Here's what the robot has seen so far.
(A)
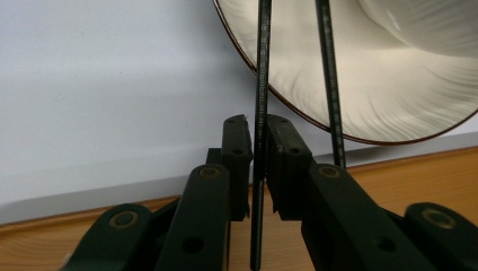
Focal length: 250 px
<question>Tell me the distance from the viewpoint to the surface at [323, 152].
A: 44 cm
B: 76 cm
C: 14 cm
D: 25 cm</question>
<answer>C</answer>
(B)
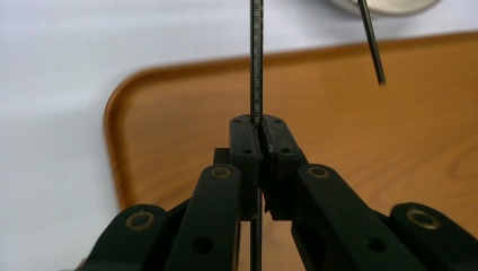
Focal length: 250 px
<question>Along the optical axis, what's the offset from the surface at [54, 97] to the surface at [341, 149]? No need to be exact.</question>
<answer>5 cm</answer>
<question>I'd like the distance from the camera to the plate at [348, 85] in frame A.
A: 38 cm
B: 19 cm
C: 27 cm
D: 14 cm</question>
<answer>D</answer>
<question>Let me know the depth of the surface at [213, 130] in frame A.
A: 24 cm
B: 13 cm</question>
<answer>B</answer>
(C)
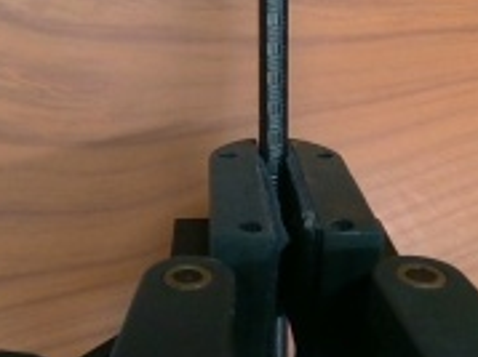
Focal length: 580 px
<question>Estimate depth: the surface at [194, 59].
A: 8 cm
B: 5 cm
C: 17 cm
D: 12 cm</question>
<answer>D</answer>
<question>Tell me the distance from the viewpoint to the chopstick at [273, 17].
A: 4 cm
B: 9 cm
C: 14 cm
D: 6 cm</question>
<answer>B</answer>
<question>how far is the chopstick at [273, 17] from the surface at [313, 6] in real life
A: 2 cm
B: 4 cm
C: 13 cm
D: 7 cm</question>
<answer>B</answer>
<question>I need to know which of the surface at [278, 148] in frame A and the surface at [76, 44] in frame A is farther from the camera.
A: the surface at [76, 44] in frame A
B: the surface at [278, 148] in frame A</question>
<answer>A</answer>
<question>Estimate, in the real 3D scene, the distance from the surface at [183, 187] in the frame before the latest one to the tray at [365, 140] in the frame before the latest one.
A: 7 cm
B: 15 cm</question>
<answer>B</answer>
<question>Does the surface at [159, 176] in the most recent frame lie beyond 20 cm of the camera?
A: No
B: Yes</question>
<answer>A</answer>
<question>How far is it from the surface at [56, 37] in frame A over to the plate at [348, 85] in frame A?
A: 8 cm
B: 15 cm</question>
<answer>B</answer>
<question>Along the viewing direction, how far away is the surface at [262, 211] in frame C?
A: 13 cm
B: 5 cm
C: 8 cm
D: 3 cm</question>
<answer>C</answer>
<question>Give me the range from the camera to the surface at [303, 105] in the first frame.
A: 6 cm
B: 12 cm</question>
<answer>B</answer>
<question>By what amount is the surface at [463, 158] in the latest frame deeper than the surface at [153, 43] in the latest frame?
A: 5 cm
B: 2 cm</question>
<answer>B</answer>
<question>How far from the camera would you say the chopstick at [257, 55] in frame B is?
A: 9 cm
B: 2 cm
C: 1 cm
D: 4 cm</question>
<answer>A</answer>
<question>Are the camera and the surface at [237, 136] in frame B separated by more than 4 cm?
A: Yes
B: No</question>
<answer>A</answer>
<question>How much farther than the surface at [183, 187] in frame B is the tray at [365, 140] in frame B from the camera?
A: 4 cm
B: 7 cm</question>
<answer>A</answer>
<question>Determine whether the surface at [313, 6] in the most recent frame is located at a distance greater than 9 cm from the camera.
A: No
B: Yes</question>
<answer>B</answer>
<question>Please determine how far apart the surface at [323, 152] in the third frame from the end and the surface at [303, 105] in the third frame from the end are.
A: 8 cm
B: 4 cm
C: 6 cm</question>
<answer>B</answer>
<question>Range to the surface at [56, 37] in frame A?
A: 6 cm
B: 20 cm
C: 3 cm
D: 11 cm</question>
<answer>D</answer>
